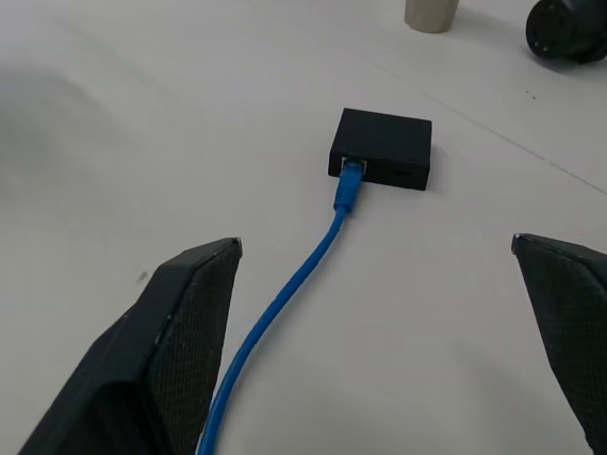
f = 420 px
The span of the small black box at column 391, row 143 from edge to edge is 5.5 cm.
Measured from the camera, the small black box at column 391, row 143 is 24.3 cm away.
